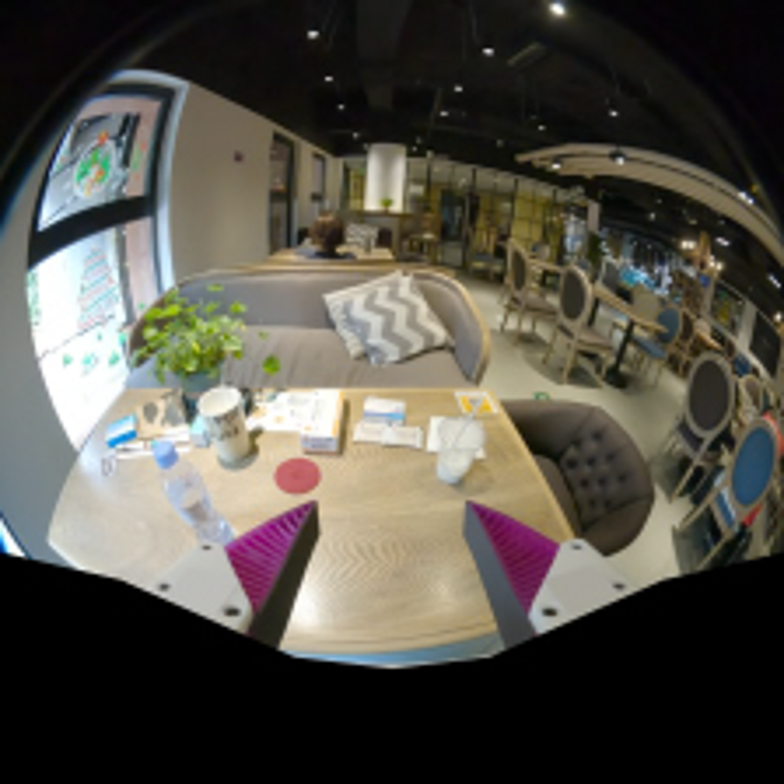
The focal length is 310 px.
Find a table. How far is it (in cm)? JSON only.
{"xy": [386, 526], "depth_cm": 47.8}
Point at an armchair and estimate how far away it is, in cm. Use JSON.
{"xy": [589, 463], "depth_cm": 84.1}
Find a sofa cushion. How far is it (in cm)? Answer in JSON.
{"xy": [393, 320], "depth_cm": 137.6}
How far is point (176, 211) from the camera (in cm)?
133.1
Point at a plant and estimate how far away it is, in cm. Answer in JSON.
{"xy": [194, 341], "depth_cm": 55.8}
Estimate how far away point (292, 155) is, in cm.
330.3
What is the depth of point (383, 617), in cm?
34.1
